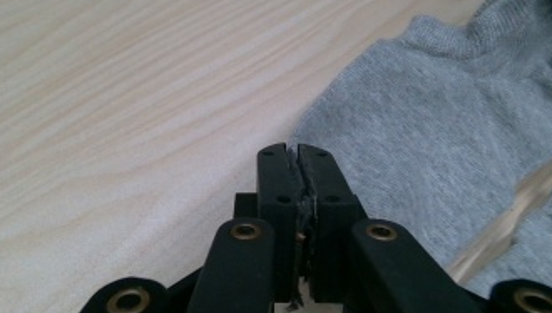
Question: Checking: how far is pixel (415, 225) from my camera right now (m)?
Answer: Roughly 0.127 meters from the viewpoint.

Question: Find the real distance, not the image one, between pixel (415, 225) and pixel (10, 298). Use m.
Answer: roughly 0.144 meters

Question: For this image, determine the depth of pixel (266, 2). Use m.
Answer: The depth is 0.209 meters.

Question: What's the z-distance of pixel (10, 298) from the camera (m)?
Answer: Pixel (10, 298) sits about 0.124 meters away.

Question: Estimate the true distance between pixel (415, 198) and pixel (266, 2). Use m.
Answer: roughly 0.140 meters

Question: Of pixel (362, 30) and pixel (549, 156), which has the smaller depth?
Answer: The closer one is pixel (549, 156).

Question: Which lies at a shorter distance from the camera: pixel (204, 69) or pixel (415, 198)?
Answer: The closer one is pixel (415, 198).

